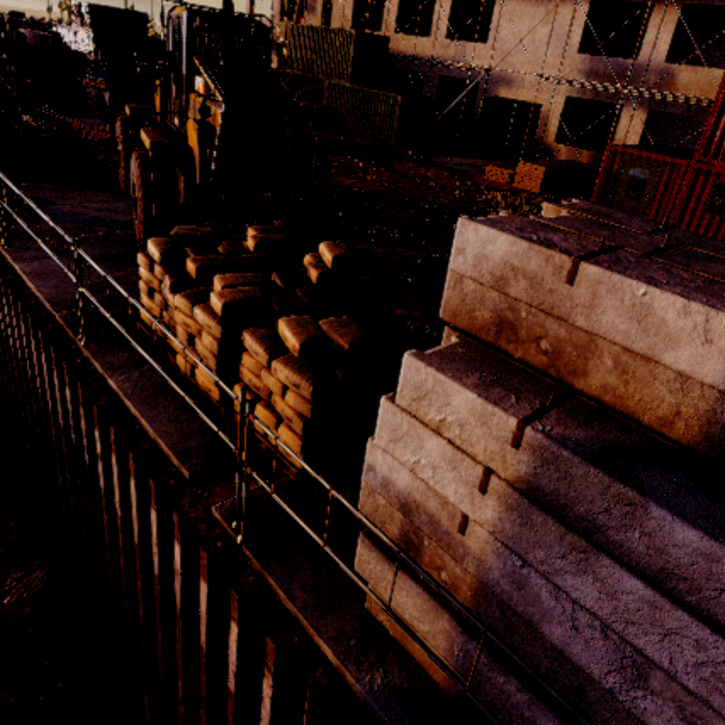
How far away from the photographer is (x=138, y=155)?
8960 millimetres

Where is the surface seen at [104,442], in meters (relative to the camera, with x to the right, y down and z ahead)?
(-2.93, 0.88, 6.50)

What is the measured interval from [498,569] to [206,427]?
3.80 m

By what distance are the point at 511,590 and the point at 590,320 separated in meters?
1.61

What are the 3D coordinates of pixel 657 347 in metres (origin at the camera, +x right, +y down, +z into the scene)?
(1.57, -0.09, 2.80)

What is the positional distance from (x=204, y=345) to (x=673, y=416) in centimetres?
478

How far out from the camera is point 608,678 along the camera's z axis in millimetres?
2879

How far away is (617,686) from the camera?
9.37 ft

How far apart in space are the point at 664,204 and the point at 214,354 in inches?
586

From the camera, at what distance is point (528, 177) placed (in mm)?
20088

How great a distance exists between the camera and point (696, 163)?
1444 cm

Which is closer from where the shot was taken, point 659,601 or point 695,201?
point 659,601

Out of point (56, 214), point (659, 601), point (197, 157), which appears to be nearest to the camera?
point (659, 601)

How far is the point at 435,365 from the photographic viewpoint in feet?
10.8

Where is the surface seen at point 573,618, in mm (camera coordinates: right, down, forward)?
(1111, 1327, 2944)

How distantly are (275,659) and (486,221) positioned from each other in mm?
3473

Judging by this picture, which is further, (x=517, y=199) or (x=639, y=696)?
(x=517, y=199)

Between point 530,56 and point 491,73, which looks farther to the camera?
point 491,73

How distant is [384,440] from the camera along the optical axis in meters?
3.72

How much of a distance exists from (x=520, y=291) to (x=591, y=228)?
92 centimetres

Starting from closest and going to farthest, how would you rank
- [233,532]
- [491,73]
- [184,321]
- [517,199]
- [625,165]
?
[233,532], [184,321], [625,165], [517,199], [491,73]

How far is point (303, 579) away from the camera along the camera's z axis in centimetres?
458

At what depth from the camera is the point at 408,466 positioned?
3.61m
